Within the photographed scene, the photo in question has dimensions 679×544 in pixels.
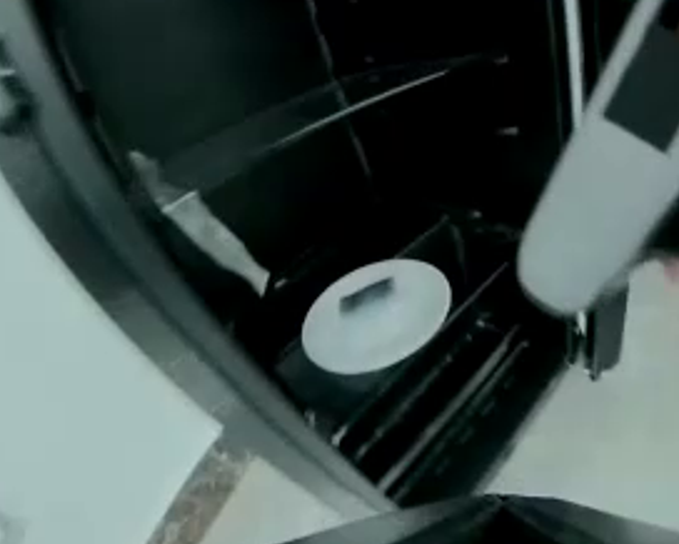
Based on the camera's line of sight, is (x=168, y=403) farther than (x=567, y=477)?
Yes

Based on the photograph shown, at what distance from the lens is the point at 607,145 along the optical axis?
6.7cm

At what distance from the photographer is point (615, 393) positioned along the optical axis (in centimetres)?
42.2

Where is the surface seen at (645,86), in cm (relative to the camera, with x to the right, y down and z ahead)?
(5.9, -4.3, 5.8)

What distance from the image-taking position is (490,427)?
1.391ft

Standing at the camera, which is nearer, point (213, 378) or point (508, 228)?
point (213, 378)

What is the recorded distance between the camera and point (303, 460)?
0.216 metres

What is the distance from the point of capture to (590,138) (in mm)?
69

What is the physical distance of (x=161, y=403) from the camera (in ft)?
1.655

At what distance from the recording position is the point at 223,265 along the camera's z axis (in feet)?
0.711

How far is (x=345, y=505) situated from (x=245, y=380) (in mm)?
135

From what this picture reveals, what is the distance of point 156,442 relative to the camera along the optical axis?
1.650 ft

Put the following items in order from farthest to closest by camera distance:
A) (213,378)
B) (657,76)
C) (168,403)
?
(168,403), (213,378), (657,76)

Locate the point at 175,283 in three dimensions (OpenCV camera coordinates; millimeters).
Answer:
(-66, 4, 160)

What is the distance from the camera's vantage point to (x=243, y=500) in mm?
569

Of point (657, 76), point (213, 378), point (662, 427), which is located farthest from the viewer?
point (662, 427)

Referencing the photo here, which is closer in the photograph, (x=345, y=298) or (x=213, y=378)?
(x=213, y=378)

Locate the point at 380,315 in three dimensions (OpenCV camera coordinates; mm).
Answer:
(37, 40, 353)

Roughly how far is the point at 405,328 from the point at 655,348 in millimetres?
443

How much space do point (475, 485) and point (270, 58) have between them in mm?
552

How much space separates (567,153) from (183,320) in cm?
15.3

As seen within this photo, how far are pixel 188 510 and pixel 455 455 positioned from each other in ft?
1.379

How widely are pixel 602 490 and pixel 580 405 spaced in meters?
0.132
